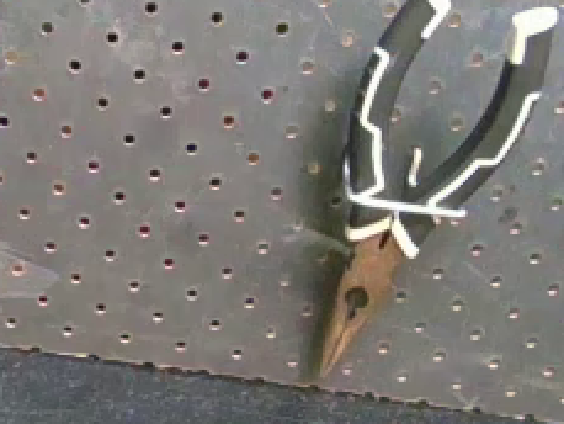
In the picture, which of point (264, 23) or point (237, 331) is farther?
point (237, 331)

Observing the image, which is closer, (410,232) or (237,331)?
(410,232)

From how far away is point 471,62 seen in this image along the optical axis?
34.6 cm

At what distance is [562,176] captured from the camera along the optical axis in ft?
1.22

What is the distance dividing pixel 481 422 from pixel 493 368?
0.085ft

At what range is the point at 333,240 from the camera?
36.1 cm

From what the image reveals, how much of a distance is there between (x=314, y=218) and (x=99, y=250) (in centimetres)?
9.2

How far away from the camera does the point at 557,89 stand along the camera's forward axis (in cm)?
35.7

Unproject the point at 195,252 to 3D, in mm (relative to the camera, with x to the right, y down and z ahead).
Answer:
(-38, 18, 350)

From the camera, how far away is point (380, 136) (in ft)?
1.05

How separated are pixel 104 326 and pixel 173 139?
3.62 inches

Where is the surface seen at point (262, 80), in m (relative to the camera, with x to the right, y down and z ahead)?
(-0.009, -0.052, 0.331)

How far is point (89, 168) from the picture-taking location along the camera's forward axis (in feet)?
1.08

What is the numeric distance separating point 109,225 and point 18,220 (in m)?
0.04

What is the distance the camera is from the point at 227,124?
0.33 meters

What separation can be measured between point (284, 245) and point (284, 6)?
10.0 centimetres

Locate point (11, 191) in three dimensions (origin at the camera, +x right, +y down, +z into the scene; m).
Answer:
(-0.114, -0.010, 0.325)

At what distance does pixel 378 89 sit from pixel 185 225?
0.10m

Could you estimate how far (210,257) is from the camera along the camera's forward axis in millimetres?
353

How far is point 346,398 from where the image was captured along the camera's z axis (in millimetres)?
383
